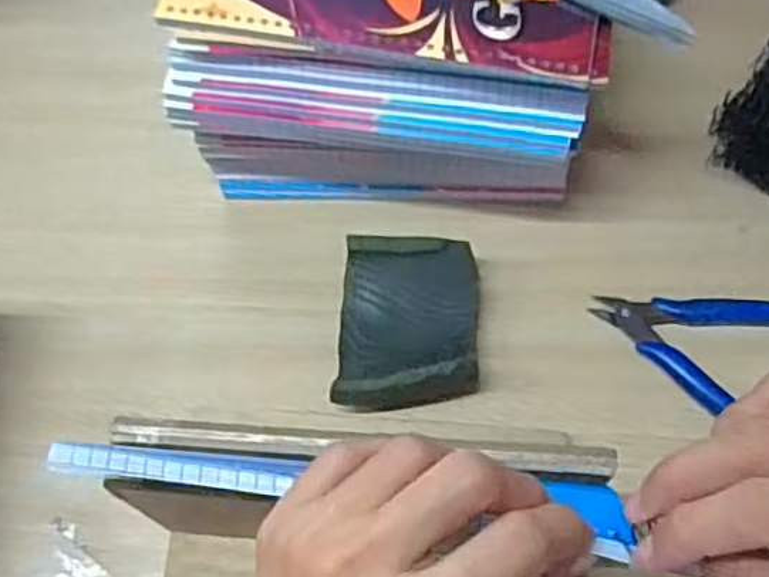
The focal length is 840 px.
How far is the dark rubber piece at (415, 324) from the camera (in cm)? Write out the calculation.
Endpoints: (404, 237), (404, 409)
Physical size: about 9.0 cm
Size in pixels = 409 - 237 = 172 px
Distance from the camera = focal length * physical size / size in pixels = 840 * 9.0 / 172 = 44.0 cm
